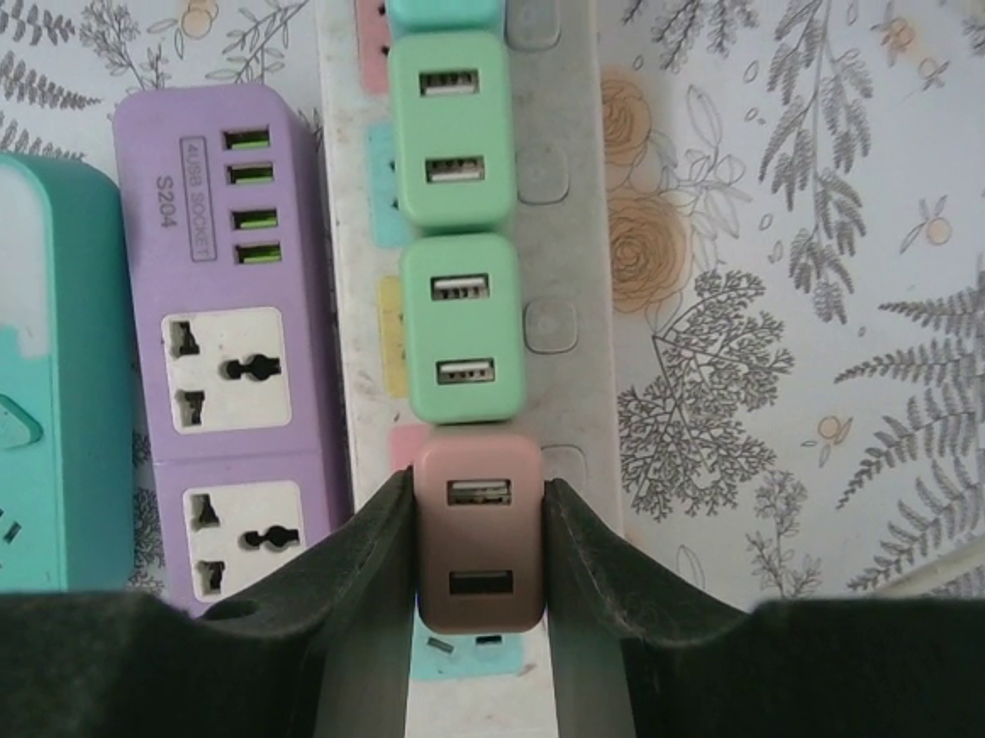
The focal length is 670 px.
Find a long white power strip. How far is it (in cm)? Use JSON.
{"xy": [563, 255], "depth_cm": 18.5}
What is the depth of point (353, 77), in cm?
18.1
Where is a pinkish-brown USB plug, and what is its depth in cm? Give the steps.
Pixel: (478, 528)
Edges: (478, 435), (478, 633)
Size in pixels = 633 - 435 = 198 px
Actual size ≈ 3.9 cm
Distance from the camera = focal length · actual size / size in pixels = 670 · 3.9 / 198 = 13.2 cm
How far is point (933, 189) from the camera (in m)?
0.218
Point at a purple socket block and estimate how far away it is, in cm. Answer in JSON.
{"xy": [234, 340], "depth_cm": 18.7}
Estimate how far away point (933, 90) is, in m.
0.215
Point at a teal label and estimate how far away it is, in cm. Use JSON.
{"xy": [484, 652], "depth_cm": 19.5}
